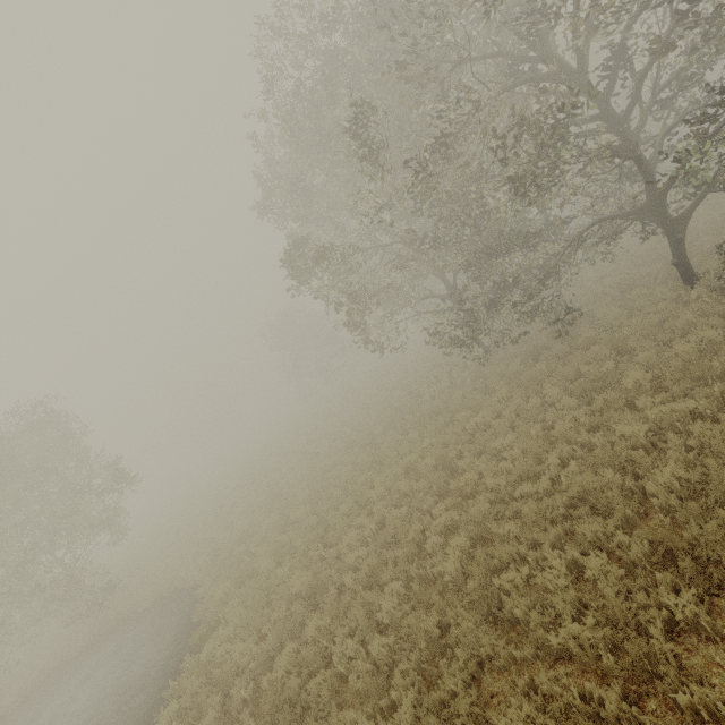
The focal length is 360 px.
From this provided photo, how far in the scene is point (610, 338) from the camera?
11.9 meters

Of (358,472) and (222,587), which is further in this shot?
(358,472)

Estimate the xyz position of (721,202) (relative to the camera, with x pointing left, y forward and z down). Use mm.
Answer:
(-19998, 20219, -8940)

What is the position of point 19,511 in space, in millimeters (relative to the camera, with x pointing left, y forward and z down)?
(15996, 16922, 6954)

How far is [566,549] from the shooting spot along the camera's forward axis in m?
5.94

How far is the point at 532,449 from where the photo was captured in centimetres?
888

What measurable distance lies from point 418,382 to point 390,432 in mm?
5562

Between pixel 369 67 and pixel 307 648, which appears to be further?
pixel 369 67

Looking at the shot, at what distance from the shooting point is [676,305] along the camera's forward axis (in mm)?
10695

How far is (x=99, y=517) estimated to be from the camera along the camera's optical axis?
18188 mm

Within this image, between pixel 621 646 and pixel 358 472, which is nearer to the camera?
pixel 621 646

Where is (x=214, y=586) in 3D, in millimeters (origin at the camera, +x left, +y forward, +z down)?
(5241, 12852, 7932)

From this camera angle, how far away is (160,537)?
1048 inches

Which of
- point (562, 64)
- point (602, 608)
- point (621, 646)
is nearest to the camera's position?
point (621, 646)

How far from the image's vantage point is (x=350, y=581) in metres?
8.42

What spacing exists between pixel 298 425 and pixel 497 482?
103 ft

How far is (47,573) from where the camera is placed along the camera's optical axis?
16.5 meters

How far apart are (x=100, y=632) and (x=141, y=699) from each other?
31.0ft

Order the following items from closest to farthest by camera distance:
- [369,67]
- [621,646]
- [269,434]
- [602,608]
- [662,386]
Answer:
1. [621,646]
2. [602,608]
3. [662,386]
4. [369,67]
5. [269,434]

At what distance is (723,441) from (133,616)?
2179cm

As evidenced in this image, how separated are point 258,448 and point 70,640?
24.4 meters

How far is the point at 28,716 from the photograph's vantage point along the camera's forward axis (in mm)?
13273

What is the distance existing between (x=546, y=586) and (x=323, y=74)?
52.2 feet
